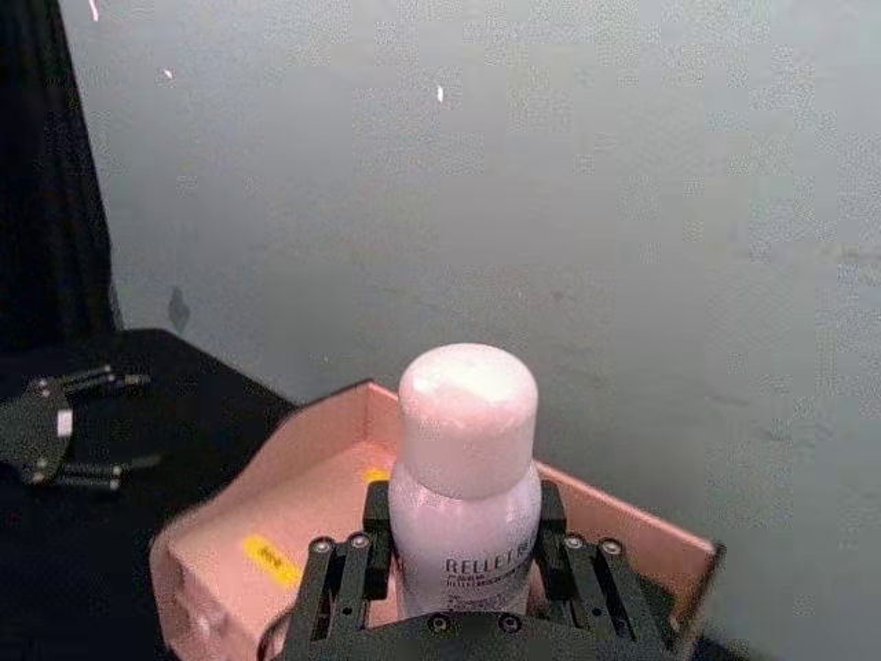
Input: Before the grasp: does the lid fit within a 6.2 cm grip aperture? Answer yes or no.
Output: yes
Input: Tell me the distance from the viewpoint to the lid. Answer in a sentence.
Output: The distance from the camera to the lid comes out to 11.9 cm.
Input: Determine whether the box or the bottle is closer to the camera. Answer in a sentence.
Output: In the depth comparison of the box and the bottle, the closer one is the bottle.
